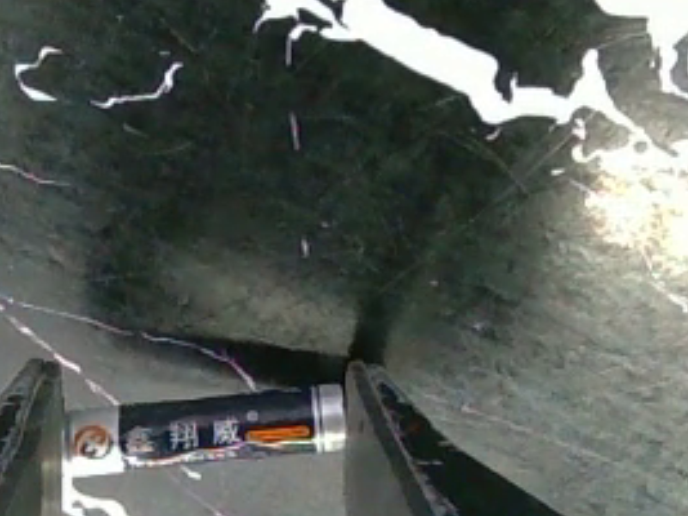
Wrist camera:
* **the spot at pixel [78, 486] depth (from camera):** 4 inches.
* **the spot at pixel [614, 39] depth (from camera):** 5 inches.
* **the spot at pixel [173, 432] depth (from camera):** 6 inches.
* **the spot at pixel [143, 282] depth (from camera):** 6 inches.
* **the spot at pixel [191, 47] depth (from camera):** 5 inches.
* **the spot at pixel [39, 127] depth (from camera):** 5 inches.
